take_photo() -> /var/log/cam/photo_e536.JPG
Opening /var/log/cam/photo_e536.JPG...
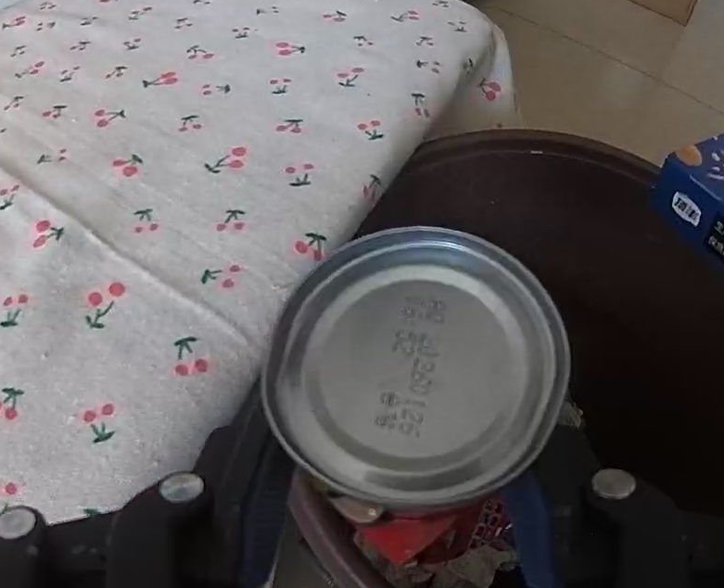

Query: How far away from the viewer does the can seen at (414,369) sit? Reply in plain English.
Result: Its depth is about 9.4 cm.
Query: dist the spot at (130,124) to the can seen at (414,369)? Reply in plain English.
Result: The distance is about 19.1 cm.
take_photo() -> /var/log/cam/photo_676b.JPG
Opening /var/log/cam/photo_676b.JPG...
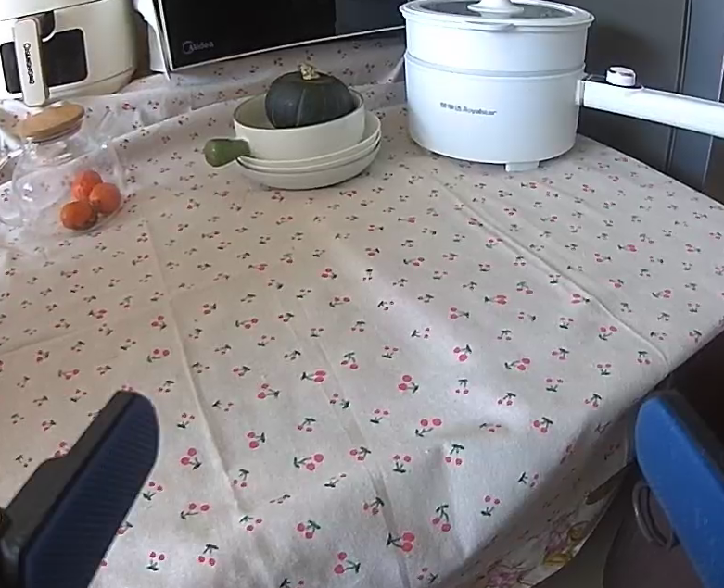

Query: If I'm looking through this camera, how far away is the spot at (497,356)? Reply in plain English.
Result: The depth is 38.5 cm.
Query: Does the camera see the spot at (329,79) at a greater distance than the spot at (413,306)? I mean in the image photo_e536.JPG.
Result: yes
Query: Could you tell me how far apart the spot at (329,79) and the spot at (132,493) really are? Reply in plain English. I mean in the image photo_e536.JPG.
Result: It's about 19.7 cm.
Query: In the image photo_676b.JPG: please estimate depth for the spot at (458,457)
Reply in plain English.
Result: Roughly 32.7 cm from the viewpoint.
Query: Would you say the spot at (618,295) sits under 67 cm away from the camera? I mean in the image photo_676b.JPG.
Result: yes
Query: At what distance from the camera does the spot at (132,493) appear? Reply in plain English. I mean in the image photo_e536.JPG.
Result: About 13.7 cm from the camera.
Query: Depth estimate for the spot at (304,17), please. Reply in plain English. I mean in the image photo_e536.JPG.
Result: Roughly 28.9 cm.
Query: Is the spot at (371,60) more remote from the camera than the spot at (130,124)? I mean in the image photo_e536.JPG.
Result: yes
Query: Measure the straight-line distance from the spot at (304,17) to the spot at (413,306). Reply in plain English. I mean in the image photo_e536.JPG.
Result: Somewhere around 25.0 cm.
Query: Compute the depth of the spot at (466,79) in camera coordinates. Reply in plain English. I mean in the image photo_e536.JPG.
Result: Looks like 28.7 cm.
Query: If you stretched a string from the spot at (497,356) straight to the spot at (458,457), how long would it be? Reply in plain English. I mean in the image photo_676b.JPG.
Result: It's about 8.7 cm.
